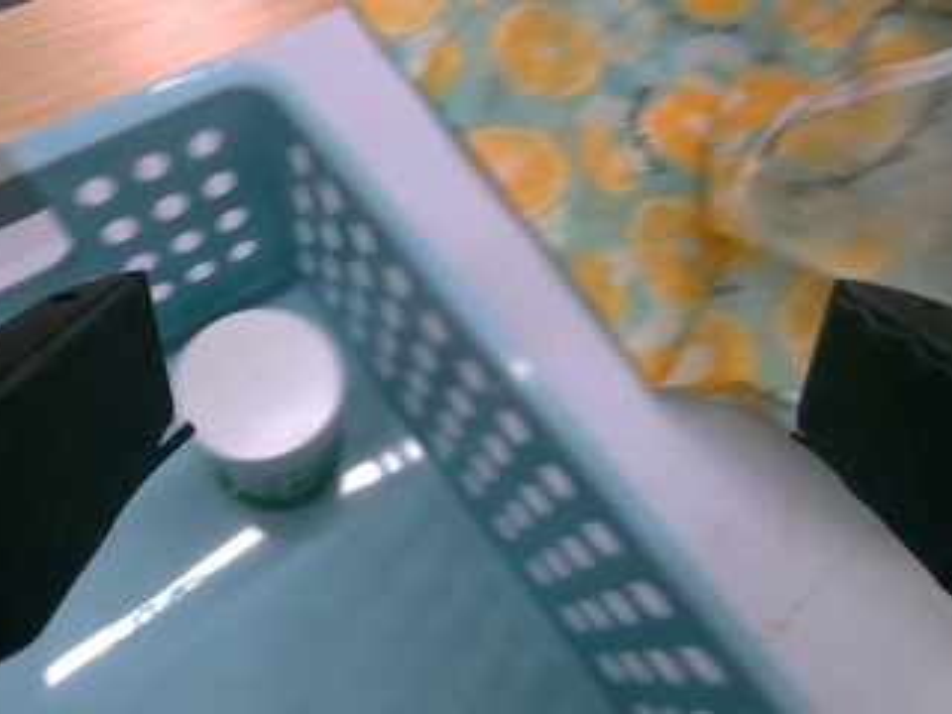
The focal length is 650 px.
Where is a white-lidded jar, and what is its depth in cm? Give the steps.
Location: (260, 394)
Edges: (200, 444), (340, 360)
Apparent size = sqrt((340 - 200)**2 + (444 - 360)**2) = 163 px
Real size ~ 3.8 cm
Distance = focal length * real size / apparent size = 650 * 3.8 / 163 = 15.2 cm
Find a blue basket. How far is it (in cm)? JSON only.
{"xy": [510, 492], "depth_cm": 16.5}
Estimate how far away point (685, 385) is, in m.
0.218
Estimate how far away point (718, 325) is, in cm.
21.6
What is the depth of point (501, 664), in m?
0.184
